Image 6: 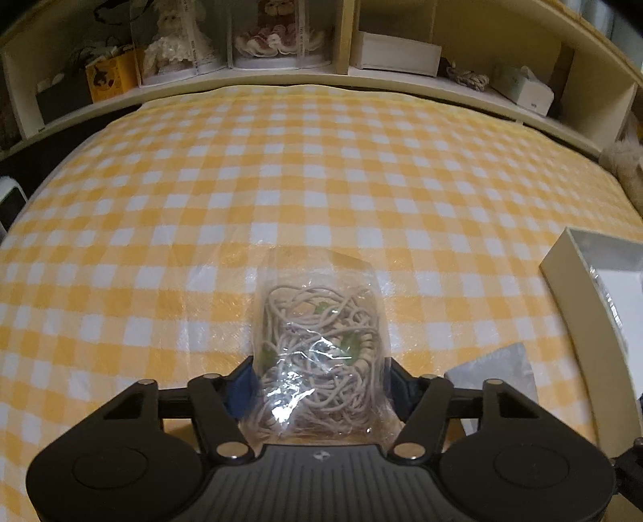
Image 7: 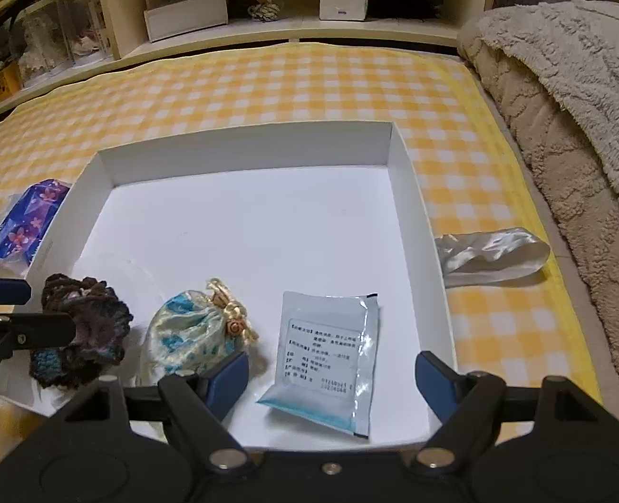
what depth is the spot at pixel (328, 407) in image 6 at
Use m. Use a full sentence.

The camera is separated from the spot at pixel (328, 407) in image 6 by 0.12 m.

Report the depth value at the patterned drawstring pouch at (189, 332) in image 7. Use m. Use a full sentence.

From the lens, the patterned drawstring pouch at (189, 332) in image 7 is about 0.19 m away.

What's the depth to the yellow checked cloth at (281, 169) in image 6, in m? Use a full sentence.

Looking through the camera, the yellow checked cloth at (281, 169) in image 6 is about 0.26 m away.

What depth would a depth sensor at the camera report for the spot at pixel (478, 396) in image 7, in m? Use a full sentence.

As far as I can tell, the spot at pixel (478, 396) in image 7 is 0.07 m from the camera.

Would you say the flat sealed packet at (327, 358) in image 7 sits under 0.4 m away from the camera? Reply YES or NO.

YES.

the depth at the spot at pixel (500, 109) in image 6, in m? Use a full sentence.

The spot at pixel (500, 109) in image 6 is at a depth of 0.41 m.

